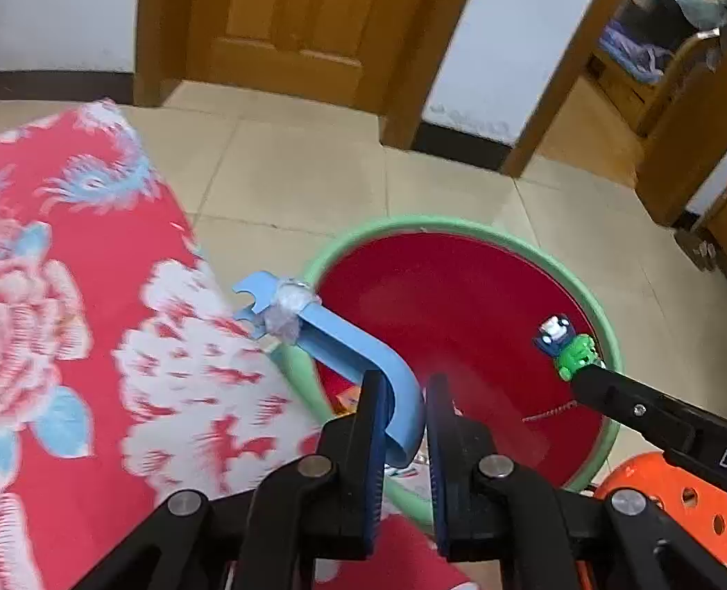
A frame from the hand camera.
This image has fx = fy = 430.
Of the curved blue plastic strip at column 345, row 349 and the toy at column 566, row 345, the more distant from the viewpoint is the toy.
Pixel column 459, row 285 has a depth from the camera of 15.2 in.
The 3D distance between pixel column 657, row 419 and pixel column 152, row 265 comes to 10.3 in.
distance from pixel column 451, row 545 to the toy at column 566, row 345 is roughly 5.7 in
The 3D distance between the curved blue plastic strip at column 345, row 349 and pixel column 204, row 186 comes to 42.4 in.
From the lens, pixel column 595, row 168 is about 69.6 in away.
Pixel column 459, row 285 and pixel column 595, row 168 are 71.5 in apart.
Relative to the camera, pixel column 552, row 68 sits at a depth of 44.3 in.
